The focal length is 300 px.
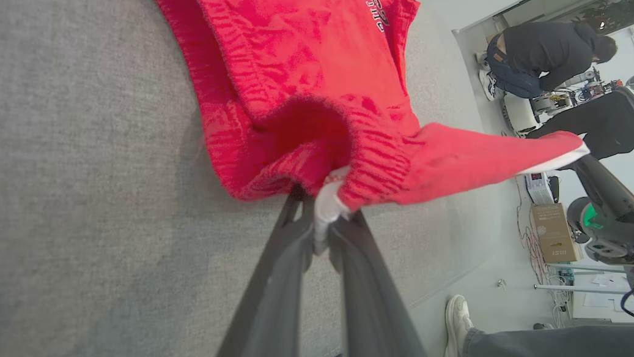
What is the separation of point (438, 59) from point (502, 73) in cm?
228.8

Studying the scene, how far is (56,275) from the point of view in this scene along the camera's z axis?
105 mm

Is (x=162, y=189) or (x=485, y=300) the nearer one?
(x=162, y=189)

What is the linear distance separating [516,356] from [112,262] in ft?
3.54

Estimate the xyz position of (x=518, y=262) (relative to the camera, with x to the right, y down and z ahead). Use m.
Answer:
(1.356, 0.565, 2.012)

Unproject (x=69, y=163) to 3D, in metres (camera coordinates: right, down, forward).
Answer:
(-0.094, -0.006, 0.109)

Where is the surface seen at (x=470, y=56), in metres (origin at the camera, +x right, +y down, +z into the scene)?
(1.231, -0.981, 2.339)

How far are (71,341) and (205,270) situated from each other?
56 mm

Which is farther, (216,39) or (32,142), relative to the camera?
(216,39)

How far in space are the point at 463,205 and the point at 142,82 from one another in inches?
16.29

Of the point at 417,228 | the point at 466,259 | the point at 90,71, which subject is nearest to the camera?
the point at 90,71

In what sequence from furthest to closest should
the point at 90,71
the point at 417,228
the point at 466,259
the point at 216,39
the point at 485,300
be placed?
the point at 485,300 > the point at 466,259 > the point at 417,228 > the point at 216,39 > the point at 90,71

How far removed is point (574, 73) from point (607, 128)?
98.81 inches

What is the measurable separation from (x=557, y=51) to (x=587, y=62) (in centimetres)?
22.1

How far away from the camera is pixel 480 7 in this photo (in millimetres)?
1083

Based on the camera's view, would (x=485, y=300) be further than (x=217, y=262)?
Yes

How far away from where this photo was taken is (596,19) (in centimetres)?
288.9

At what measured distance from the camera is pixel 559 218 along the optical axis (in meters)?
2.61

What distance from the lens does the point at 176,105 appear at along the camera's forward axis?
0.14 m

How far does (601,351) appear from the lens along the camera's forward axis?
715 mm

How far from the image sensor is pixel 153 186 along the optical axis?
130mm

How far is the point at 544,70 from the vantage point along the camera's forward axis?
215.1 centimetres

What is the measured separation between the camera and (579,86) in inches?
104.88
